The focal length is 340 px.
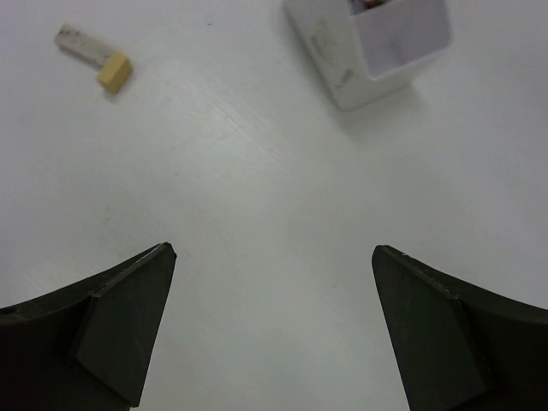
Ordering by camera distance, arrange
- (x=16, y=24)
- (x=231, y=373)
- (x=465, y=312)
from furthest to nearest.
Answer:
(x=16, y=24) → (x=231, y=373) → (x=465, y=312)

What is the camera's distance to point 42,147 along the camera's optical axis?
1.014 feet

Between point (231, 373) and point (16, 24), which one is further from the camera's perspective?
point (16, 24)

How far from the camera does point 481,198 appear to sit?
360mm

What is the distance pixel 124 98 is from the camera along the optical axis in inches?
12.84

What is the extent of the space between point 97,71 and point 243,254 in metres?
0.228

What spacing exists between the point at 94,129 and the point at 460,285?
32.8cm

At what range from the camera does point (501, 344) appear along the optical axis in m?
0.064

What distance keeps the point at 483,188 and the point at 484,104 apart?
0.325ft

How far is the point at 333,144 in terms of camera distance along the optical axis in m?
0.347

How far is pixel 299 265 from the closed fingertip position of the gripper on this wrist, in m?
0.181

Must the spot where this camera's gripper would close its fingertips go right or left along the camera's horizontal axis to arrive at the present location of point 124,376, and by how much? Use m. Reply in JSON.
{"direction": "left", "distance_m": 0.045}

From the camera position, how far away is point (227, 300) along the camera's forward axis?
310 millimetres

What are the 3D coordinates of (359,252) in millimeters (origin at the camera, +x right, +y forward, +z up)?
(87, 333, -47)

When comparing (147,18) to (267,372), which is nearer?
(267,372)

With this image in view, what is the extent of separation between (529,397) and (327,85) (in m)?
0.322

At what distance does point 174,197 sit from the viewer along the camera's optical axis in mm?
318

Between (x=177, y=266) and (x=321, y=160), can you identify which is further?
(x=321, y=160)

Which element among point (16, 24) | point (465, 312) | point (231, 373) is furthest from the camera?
point (16, 24)

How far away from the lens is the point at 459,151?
365mm

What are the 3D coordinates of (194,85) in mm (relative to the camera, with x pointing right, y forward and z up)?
(-76, 337, 119)

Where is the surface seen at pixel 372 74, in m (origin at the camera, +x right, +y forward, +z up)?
(0.109, 0.363, 0.140)

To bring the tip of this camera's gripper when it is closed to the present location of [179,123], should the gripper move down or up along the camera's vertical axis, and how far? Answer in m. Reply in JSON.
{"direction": "up", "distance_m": 0.099}

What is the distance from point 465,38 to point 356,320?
0.344m

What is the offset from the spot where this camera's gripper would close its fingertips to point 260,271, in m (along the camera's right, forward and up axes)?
(-0.010, 0.169, -0.042)

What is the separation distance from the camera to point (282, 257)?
1.058ft

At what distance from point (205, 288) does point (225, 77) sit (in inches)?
8.23
